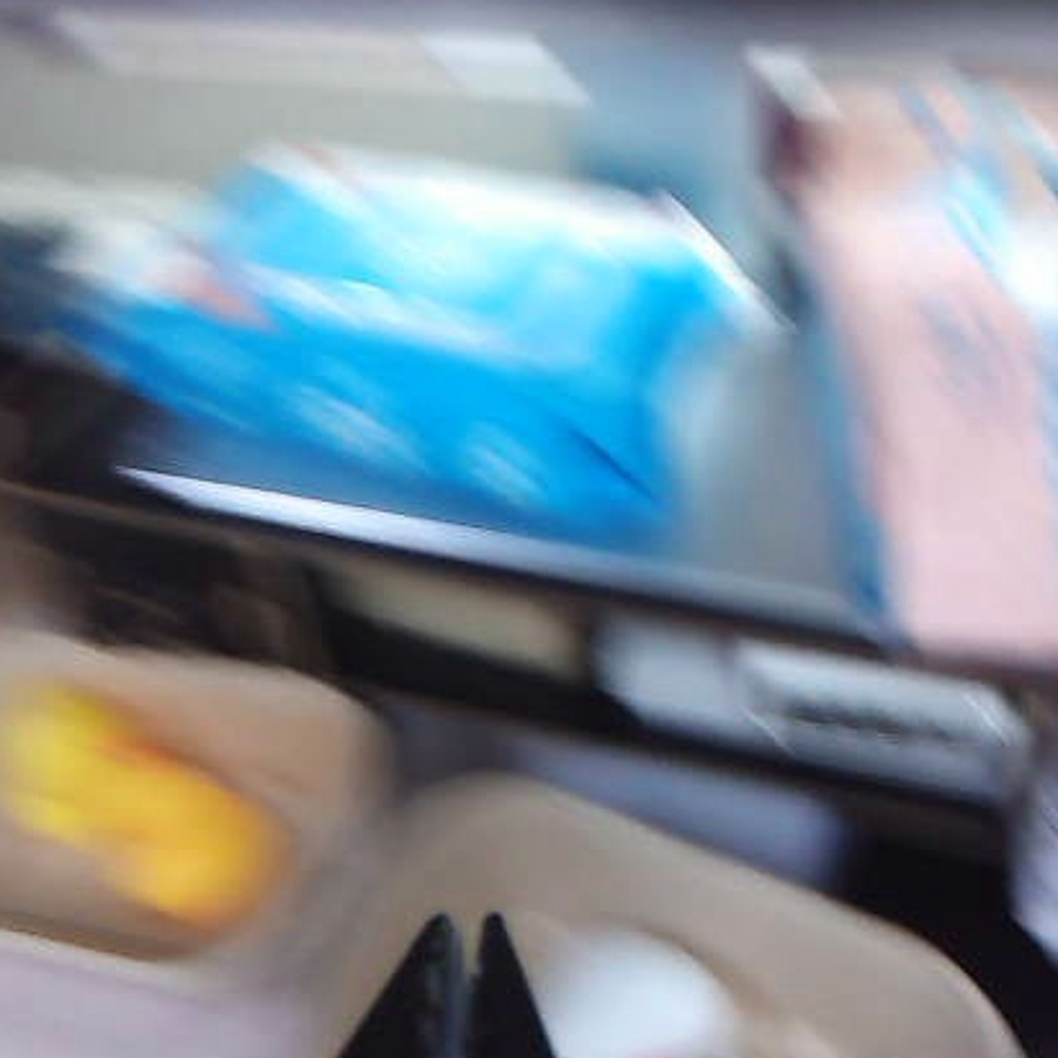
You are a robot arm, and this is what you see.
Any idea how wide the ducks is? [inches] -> 1.9in
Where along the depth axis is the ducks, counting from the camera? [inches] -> 15.3in
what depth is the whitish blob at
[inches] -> 14.6in
